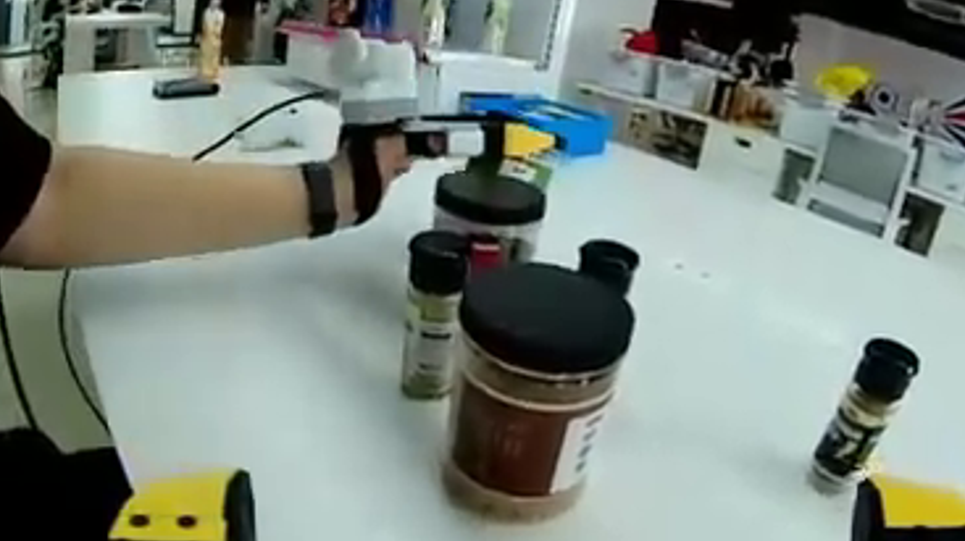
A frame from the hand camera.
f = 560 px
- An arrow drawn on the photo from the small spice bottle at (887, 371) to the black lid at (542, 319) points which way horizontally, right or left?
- Left
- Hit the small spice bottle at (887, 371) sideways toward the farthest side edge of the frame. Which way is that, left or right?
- Left
